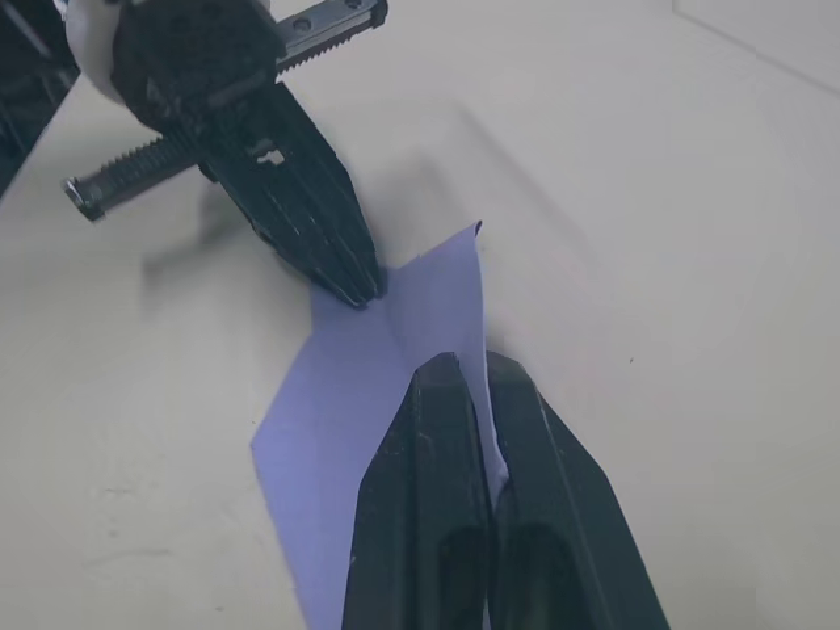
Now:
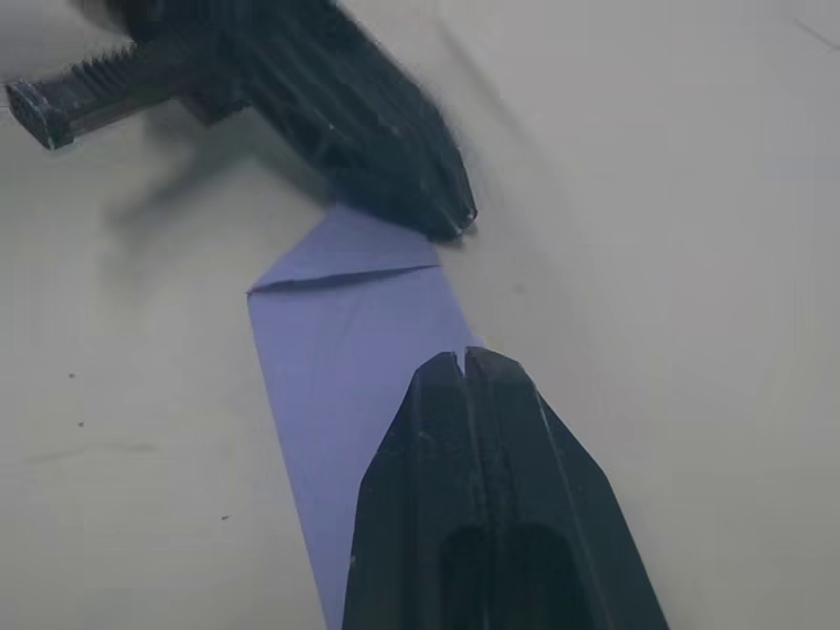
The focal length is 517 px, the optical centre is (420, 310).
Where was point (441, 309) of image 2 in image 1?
hidden
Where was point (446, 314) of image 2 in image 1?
hidden
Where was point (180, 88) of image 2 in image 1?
moved
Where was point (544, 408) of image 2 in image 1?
on the gripper
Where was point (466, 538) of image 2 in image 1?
on the gripper
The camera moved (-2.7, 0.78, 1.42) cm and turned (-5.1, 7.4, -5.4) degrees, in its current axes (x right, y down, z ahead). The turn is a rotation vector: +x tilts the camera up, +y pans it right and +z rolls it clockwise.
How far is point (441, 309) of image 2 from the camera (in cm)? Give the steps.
In image 1: hidden, so can't triangulate
Estimated depth ≈ 12.5 cm
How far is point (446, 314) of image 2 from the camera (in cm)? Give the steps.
In image 1: hidden, so can't triangulate
Estimated depth ≈ 12.4 cm
